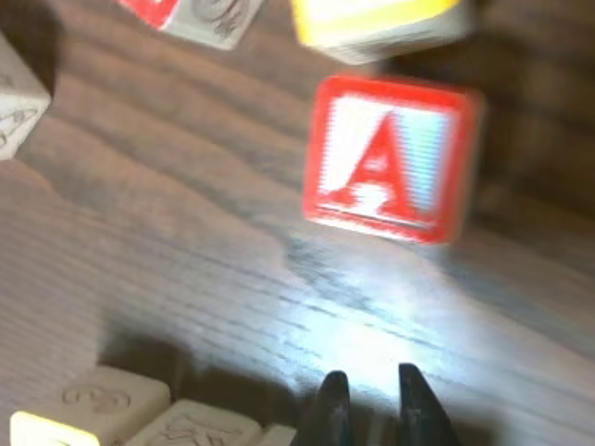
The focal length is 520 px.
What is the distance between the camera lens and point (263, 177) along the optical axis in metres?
0.141

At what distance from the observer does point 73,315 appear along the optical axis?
0.578ft

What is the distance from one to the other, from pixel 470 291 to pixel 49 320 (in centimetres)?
13.8

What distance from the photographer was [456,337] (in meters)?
0.127

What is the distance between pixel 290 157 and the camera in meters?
0.137

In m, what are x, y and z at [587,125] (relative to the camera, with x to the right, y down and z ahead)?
(0.065, -0.022, 0.107)

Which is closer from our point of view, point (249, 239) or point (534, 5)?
point (534, 5)

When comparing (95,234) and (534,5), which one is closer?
(534,5)

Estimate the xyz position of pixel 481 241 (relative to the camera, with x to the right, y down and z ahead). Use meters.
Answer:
(0.045, 0.004, 0.121)

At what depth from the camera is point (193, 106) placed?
14.6 cm

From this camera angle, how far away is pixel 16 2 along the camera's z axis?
0.165 meters

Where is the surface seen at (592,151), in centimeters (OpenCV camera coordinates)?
(6.6, -1.6, 10.8)

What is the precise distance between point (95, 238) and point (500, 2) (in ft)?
0.437

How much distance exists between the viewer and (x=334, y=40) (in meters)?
0.098

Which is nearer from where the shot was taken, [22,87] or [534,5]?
[534,5]

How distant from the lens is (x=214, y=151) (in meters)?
0.146

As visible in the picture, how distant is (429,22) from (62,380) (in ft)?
0.539

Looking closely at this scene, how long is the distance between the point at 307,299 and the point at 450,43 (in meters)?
0.075

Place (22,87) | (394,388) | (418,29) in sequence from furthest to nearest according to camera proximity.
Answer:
1. (22,87)
2. (394,388)
3. (418,29)

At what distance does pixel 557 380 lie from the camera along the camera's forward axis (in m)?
0.118

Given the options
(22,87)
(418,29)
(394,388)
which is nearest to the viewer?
(418,29)

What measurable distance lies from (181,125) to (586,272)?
113 mm
